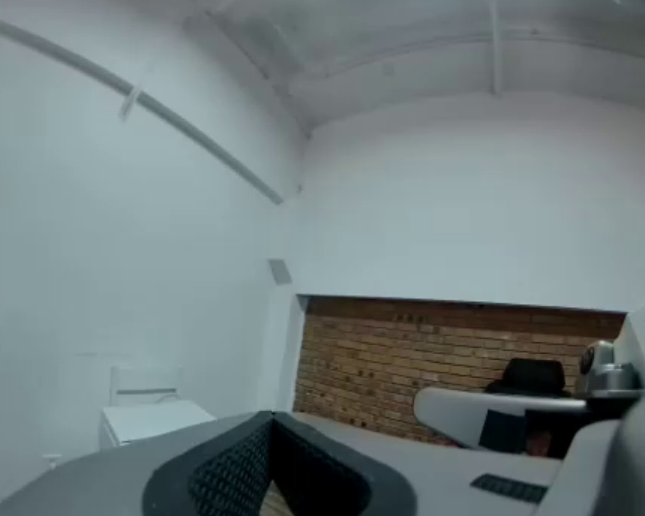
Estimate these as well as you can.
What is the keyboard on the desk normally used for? It is used for typing text and commands into a computer.
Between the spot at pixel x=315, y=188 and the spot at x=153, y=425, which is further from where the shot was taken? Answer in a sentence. Of the pair the spot at x=153, y=425 and the spot at pixel x=315, y=188, the one farther out is the spot at pixel x=315, y=188.
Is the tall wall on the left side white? Yes, it is white.
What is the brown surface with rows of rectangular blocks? It is a brick wall.
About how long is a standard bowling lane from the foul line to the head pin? It is about 18 metres, or 60 feet, long.
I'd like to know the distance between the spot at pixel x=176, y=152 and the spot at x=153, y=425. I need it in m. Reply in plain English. Straight-line distance, the spot at pixel x=176, y=152 to the spot at x=153, y=425: 1.28 m.
